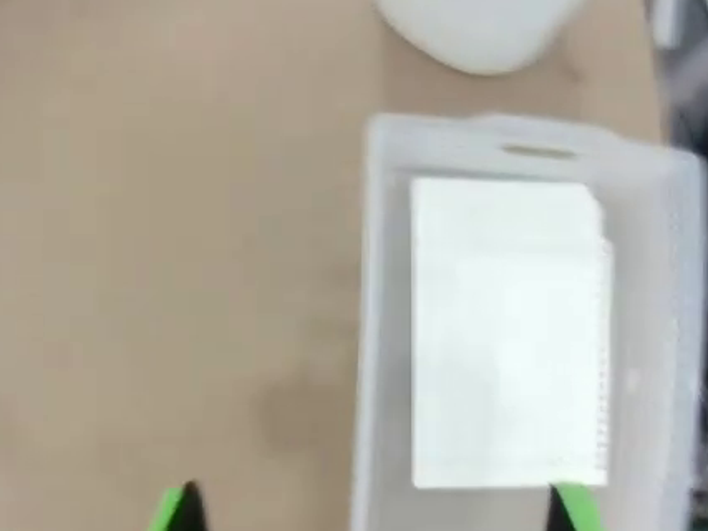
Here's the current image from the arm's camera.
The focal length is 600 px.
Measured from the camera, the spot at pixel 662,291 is 370 mm away.
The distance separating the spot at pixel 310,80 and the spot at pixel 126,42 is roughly 147 mm.
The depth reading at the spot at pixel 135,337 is 395 mm.
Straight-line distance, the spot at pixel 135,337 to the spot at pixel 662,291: 361 mm.
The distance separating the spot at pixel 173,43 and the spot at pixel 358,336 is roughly 254 mm.
